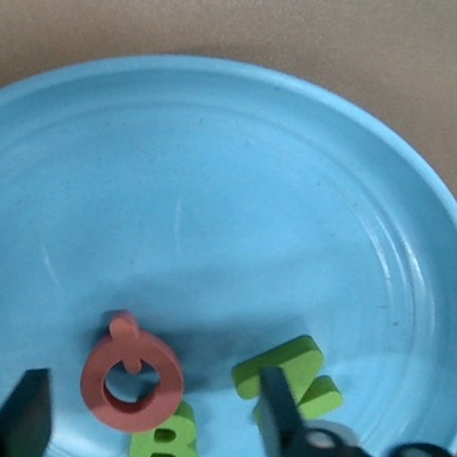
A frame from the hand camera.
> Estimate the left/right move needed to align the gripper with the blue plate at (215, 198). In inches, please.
Right: 0.8 in
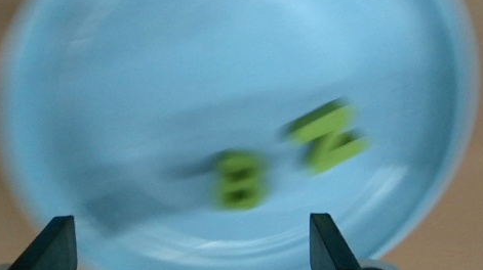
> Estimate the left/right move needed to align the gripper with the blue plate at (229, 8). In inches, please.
Right: 0.6 in
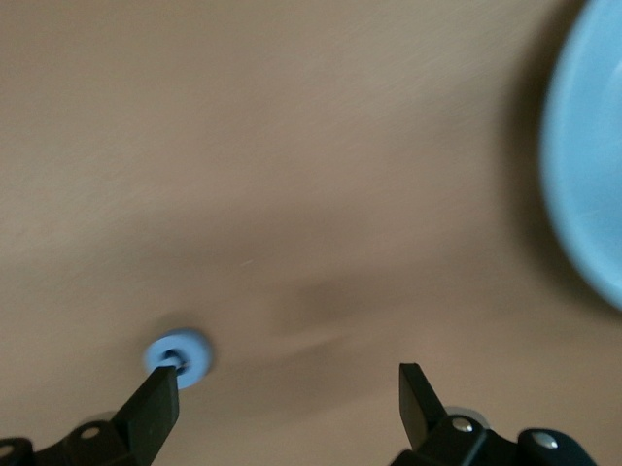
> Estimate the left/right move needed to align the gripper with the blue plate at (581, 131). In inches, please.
Right: 5.3 in
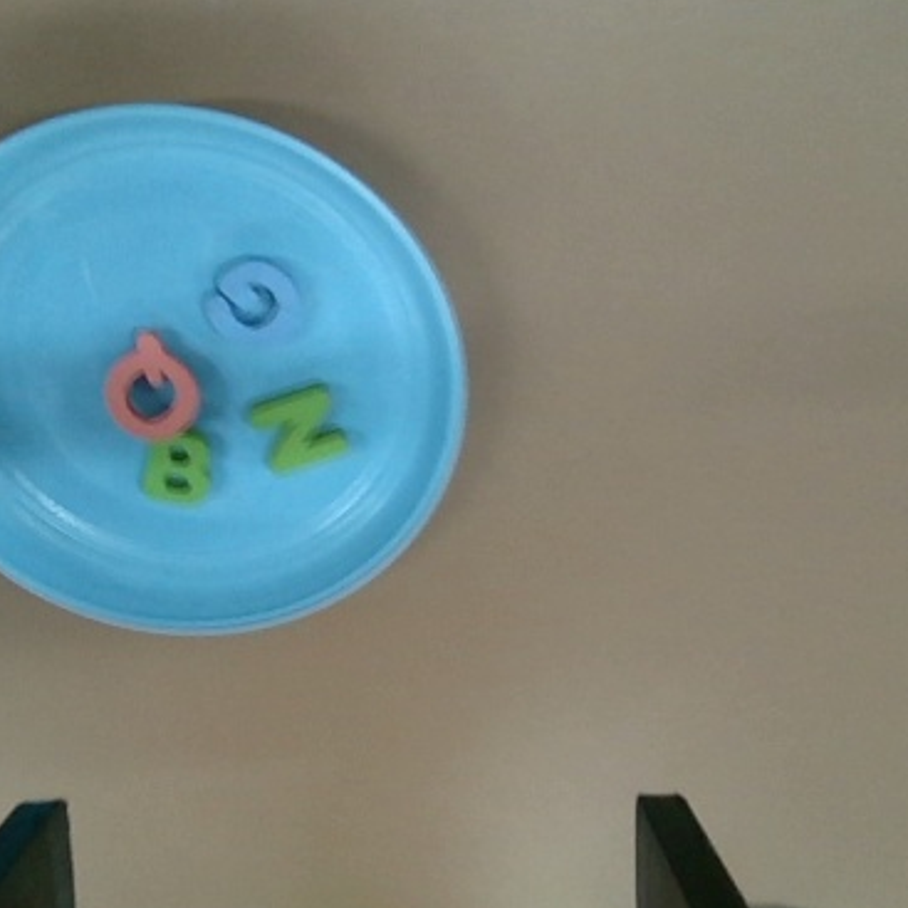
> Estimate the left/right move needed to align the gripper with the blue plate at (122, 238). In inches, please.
Left: 3.4 in
